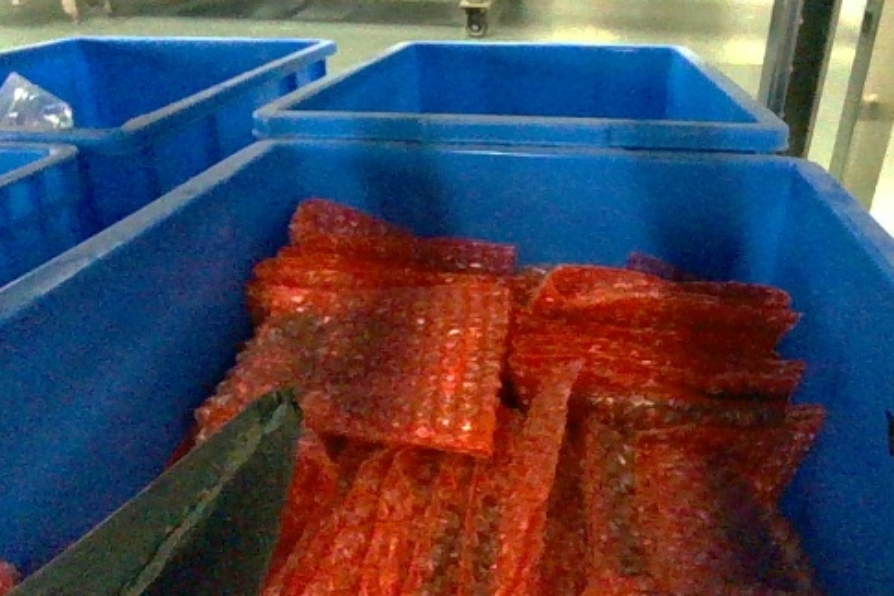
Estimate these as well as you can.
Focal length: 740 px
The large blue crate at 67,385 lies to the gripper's left.
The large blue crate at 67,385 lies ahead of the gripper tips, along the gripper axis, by 14 centimetres.
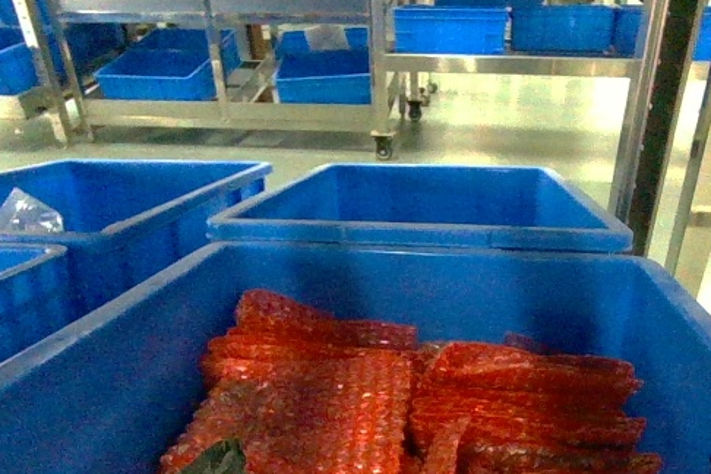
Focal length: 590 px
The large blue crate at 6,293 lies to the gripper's left.
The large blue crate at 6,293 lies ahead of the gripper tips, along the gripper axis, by 28 centimetres.
